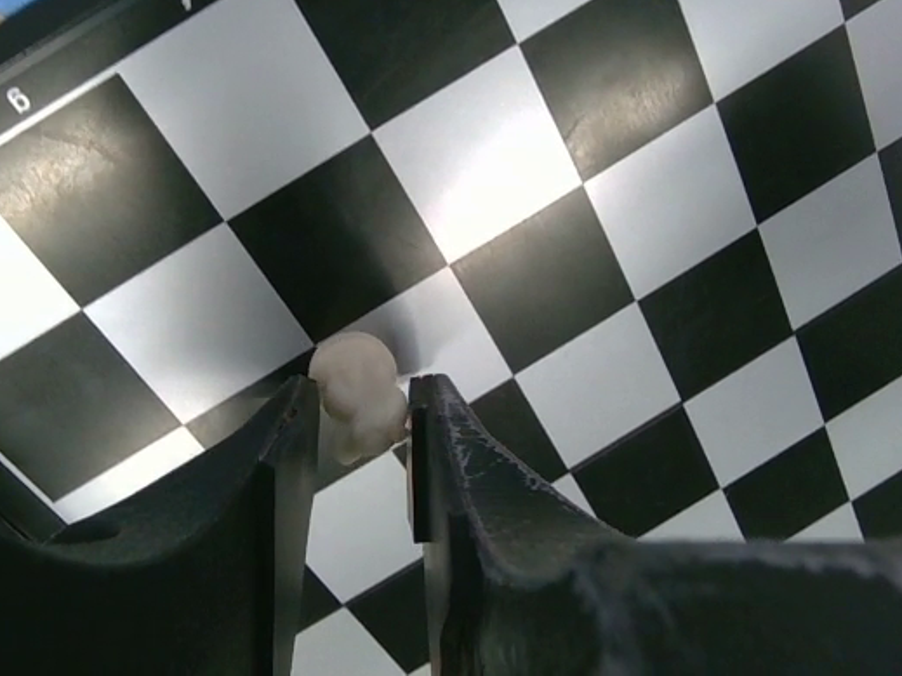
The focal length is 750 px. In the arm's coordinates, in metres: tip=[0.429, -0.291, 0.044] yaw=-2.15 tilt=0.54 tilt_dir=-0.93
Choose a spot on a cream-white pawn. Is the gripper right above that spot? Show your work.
Cream-white pawn: pixel (353, 364)
Going straight down, the gripper lands at: (373, 392)
Error right in the image ≈ -0.004 m
Error up in the image ≈ 0.006 m
Image right, in the arm's axes = (cos(yaw), sin(yaw)) = (cos(-2.15), sin(-2.15)) = (-0.547, -0.837)
Image up, in the arm's axes = (-sin(yaw), cos(yaw)) = (0.837, -0.547)
Move = error right × image right + error up × image up = -0.004 × (-0.547, -0.837) + 0.006 × (0.837, -0.547) = (0.007, 0.000) m
New position = tip + move = (0.429, -0.291) + (0.007, 0.000) = (0.436, -0.291) m
Distance to move = √(0.007² + 0.000²) = 0.007 m
Lined up (within 0.02 m)? 0.007 < 0.02, so yes
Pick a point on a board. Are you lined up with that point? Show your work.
Board: pixel (517, 110)
Going straight down, the gripper lands at: (373, 392)
Error right in the image ≈ 0.029 m
Error up in the image ≈ 0.055 m
Image right, in the arm's axes = (cos(yaw), sin(yaw)) = (cos(-2.15), sin(-2.15)) = (-0.547, -0.837)
Image up, in the arm's axes = (-sin(yaw), cos(yaw)) = (0.837, -0.547)
Move = error right × image right + error up × image up = 0.029 × (-0.547, -0.837) + 0.055 × (0.837, -0.547) = (0.030, -0.054) m
New position = tip + move = (0.429, -0.291) + (0.030, -0.054) = (0.459, -0.345) m
Distance to move = √(0.030² + (-0.054)²) = 0.062 m
Lined up (within 0.02 m)? 0.062 ≥ 0.02, so no
